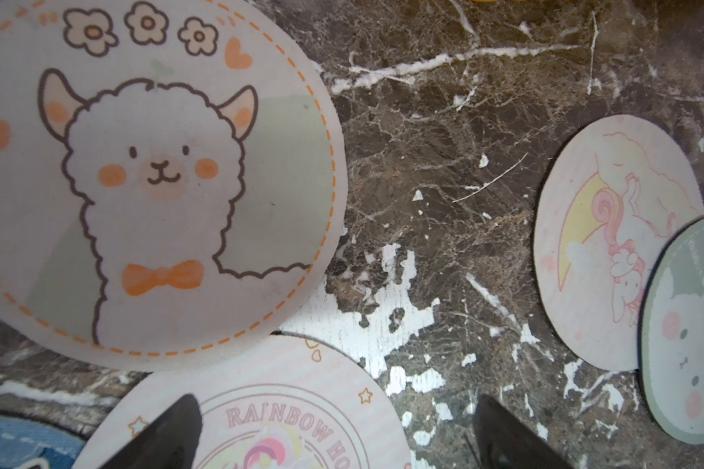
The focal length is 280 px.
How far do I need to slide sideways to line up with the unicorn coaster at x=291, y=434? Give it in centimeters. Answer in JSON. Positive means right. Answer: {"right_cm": -2.6}
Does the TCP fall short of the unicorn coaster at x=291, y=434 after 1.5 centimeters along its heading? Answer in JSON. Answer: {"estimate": true}
